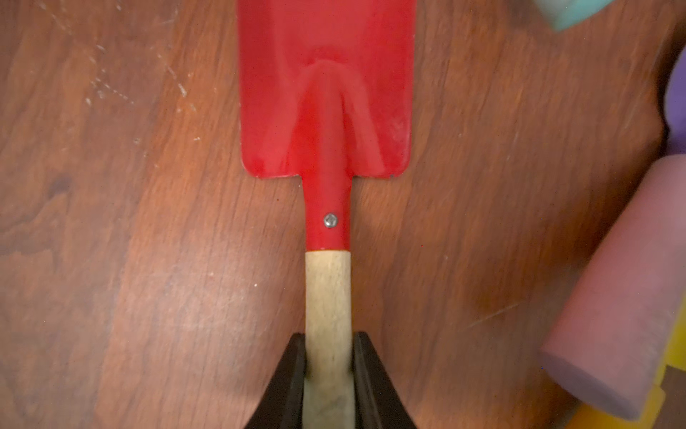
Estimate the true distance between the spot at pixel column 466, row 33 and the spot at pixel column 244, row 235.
In the real scene, the spot at pixel column 466, row 33 and the spot at pixel column 244, row 235 are separated by 12.4 centimetres, point to point.

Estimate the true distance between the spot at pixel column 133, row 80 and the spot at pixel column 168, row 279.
In the real scene, the spot at pixel column 133, row 80 and the spot at pixel column 168, row 279 are separated by 7.7 centimetres, point to point.

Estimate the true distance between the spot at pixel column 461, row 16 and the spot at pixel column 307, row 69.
In the real scene, the spot at pixel column 461, row 16 and the spot at pixel column 307, row 69 are separated by 6.9 centimetres, point to point.

